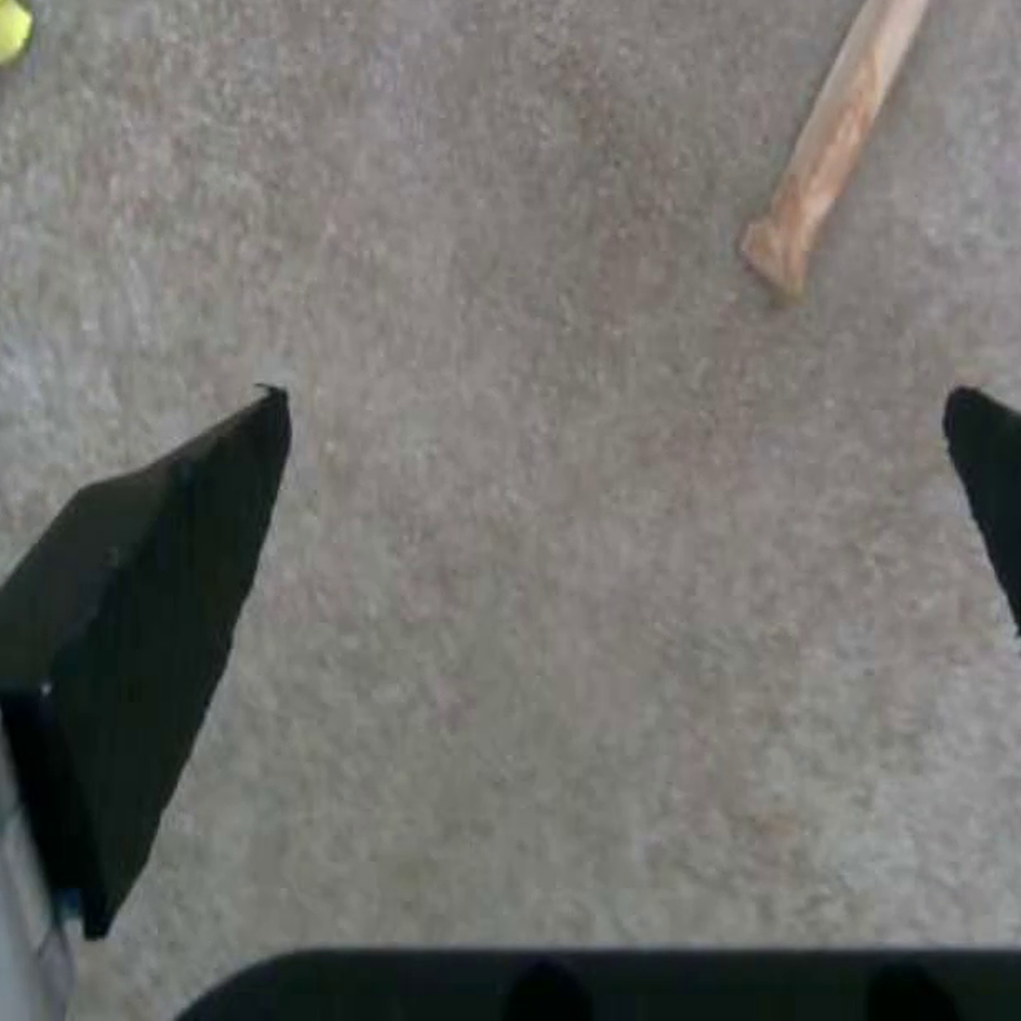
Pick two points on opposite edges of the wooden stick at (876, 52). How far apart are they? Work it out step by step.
Real size ≈ 1.9 cm
Edge pixels: (845, 38), (901, 63)
Size in the image = √((901 − 845)² + (63 − 38)²) = 61 px
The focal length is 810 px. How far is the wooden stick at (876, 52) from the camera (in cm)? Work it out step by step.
Distance from the camera = focal length × real size / size in the image = 810 × 1.9 / 61 = 25.2 cm
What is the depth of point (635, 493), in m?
0.279
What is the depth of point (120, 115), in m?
0.275
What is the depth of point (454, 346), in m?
0.277
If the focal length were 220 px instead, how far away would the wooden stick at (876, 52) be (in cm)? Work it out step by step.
Distance from the camera = focal length × real size / size in the image = 220 × 1.9 / 61 = 6.9 cm
